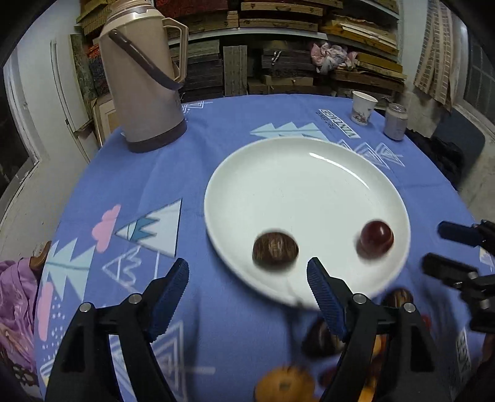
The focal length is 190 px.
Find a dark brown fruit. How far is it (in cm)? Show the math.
Position in the image: (275, 250)
Edge pixels: (252, 250), (298, 250)
Span in the image = 298 - 252 = 46 px
True span: about 4.3 cm
Depth = focal length * true span / span in the image = 190 * 4.3 / 46 = 17.8 cm
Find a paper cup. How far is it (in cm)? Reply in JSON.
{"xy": [363, 108], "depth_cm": 37.8}
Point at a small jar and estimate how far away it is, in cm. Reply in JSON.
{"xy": [395, 121], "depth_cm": 33.2}
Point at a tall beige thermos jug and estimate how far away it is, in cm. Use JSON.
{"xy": [142, 77], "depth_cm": 24.9}
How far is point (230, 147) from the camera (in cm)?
34.2
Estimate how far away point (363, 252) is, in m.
0.184
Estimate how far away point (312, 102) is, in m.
0.509
